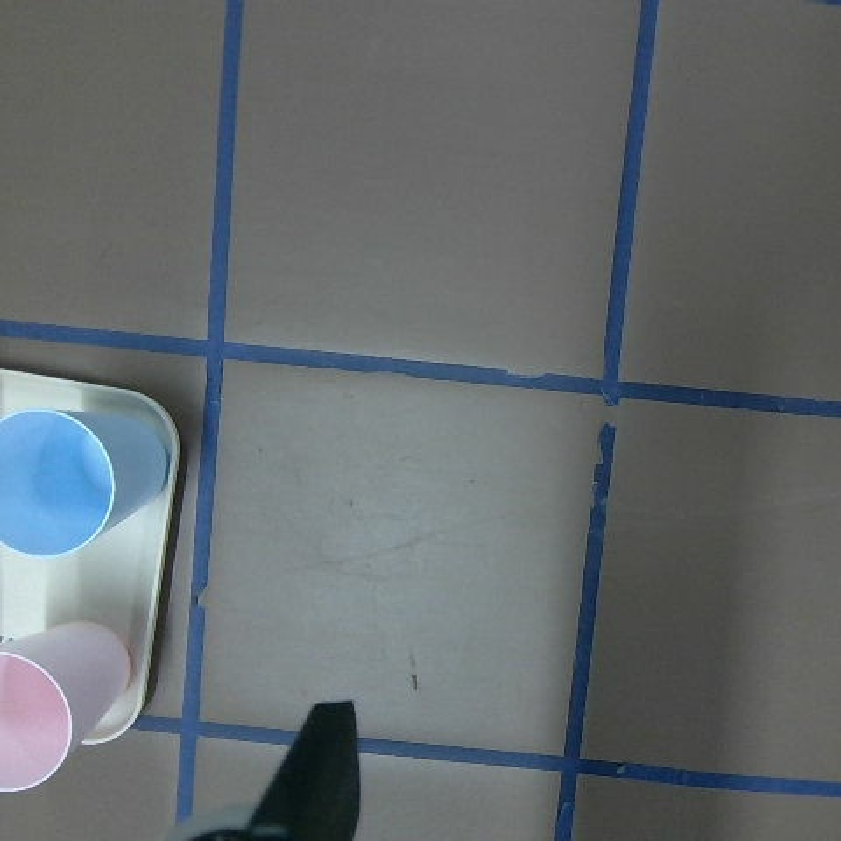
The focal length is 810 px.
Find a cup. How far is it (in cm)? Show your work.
Location: (70, 678)
Edge pixels: (50, 629), (50, 777)
Span in pixels = 777 - 629 = 148 px
Real span ≈ 8.3 cm
Distance = focal length × real span / span in pixels = 810 × 8.3 / 148 = 45.4 cm
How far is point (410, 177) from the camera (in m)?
0.481
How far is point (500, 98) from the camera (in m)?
0.476
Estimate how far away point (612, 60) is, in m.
0.473
